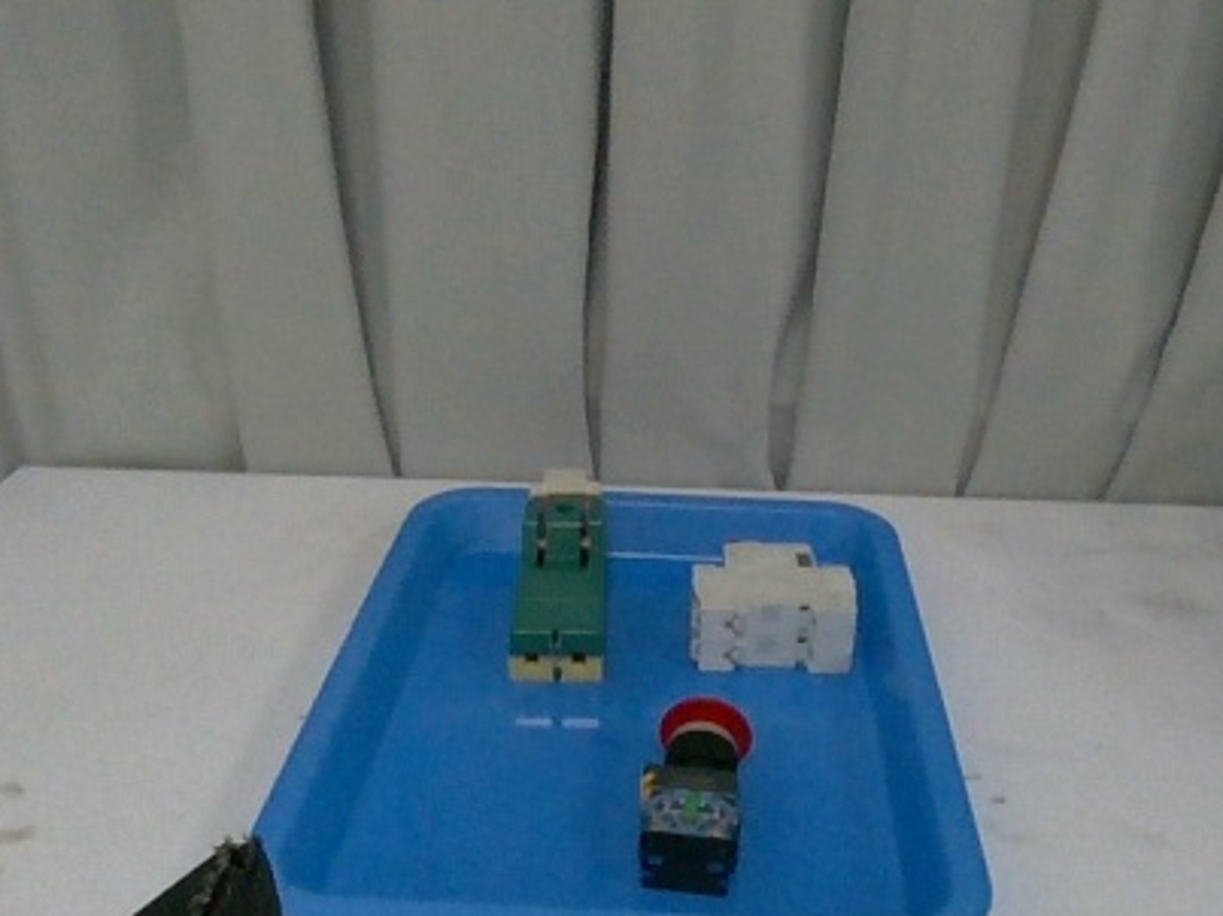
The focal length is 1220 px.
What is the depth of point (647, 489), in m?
0.726
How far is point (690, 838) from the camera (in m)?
0.438
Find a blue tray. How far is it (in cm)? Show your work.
Pixel: (450, 799)
Opposite edges: (318, 701), (951, 736)
Size in pixels = sqrt((951 - 318)**2 + (736 - 701)**2) = 634 px
Physical size ~ 26.0 cm
Distance = focal length * physical size / size in pixels = 1220 * 26.0 / 634 = 50.0 cm
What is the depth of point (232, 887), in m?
0.091
